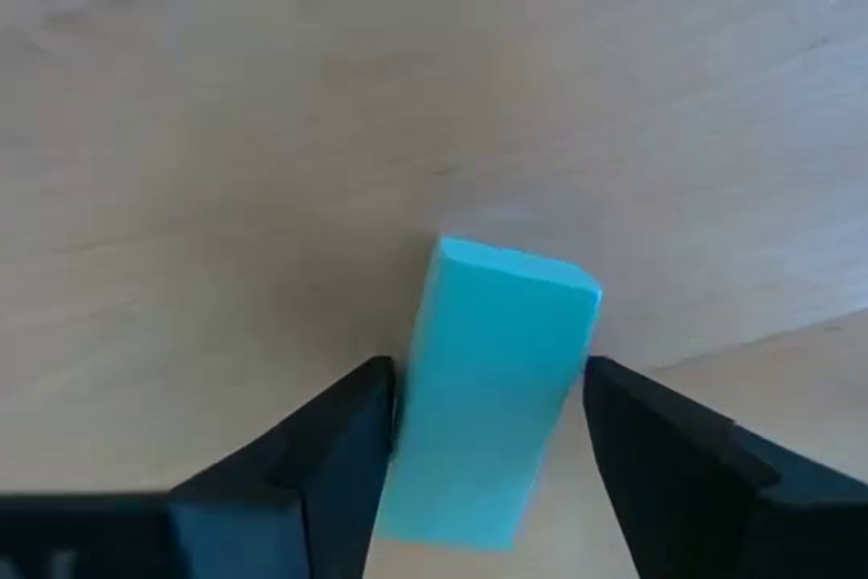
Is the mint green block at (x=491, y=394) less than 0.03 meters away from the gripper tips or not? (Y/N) Y
